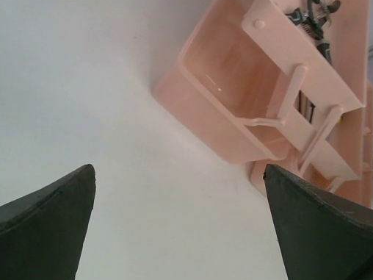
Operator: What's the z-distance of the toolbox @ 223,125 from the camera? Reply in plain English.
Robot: The camera sees the toolbox @ 223,125 at a depth of 16.2 in.
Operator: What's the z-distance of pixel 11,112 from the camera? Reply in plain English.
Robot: The camera sees pixel 11,112 at a depth of 12.7 in.
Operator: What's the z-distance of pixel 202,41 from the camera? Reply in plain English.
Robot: The camera sees pixel 202,41 at a depth of 21.6 in.
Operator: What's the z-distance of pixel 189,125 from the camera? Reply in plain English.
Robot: The camera sees pixel 189,125 at a depth of 18.0 in.
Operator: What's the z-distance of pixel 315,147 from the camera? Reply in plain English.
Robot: The camera sees pixel 315,147 at a depth of 15.4 in.
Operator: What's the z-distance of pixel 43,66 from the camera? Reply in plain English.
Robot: The camera sees pixel 43,66 at a depth of 14.1 in.
